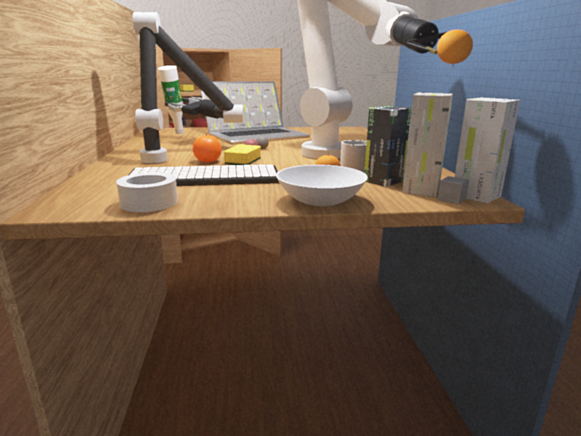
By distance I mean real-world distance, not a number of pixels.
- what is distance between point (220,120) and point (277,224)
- About 38.6 inches, straight-line.
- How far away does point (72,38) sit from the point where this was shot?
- Approximately 39.9 inches.
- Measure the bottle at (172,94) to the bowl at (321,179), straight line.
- About 30.8 inches apart.
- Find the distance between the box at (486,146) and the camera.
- 31.3 inches.
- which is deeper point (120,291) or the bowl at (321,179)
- Point (120,291) lies farther out.
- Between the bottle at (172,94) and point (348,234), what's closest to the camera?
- The bottle at (172,94) is in front.
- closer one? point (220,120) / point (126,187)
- Point (126,187) is nearer.
